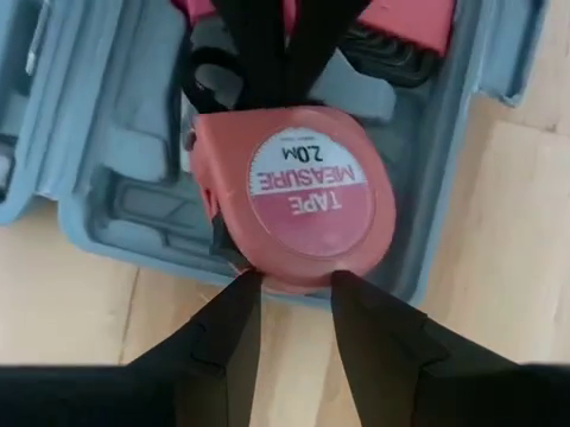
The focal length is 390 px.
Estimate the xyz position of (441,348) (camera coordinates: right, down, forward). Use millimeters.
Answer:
(25, 22, 62)

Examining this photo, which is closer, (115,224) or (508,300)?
(115,224)

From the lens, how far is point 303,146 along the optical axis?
118mm

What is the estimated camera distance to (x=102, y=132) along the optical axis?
0.128 metres

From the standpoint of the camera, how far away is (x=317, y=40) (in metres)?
0.098

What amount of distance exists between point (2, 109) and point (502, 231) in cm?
19.5

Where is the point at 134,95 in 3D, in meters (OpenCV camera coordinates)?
(-0.051, -0.040, 0.129)

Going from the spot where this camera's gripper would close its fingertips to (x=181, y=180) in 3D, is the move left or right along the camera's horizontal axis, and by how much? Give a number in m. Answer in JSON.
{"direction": "left", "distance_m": 0.044}

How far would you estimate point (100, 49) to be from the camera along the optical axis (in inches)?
4.98

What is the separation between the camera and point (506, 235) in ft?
0.520

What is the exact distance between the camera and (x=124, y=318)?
14.7 centimetres

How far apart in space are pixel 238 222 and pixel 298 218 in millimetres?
18

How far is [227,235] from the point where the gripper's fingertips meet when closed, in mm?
26

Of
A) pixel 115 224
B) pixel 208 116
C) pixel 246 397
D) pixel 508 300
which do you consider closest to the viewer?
pixel 246 397

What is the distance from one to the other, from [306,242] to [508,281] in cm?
9.9

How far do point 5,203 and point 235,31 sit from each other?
0.323 feet

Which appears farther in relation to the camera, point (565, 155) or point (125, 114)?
point (565, 155)

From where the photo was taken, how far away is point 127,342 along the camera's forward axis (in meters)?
0.147

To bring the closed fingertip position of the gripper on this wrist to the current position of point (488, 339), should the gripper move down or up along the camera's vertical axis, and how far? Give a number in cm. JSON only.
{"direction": "down", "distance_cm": 3.1}

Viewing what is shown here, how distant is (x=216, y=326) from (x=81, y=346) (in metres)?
0.108

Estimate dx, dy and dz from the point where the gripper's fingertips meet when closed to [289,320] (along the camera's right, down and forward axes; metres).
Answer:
(-0.004, 0.022, 0.042)

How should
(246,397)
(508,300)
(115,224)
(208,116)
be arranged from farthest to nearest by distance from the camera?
1. (508,300)
2. (115,224)
3. (208,116)
4. (246,397)

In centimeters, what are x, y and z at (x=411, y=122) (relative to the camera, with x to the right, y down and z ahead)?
(4.8, -3.5, 14.9)

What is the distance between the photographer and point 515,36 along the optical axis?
13.9 cm

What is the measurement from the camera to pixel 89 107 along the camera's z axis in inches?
4.93

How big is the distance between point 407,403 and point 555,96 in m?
0.154
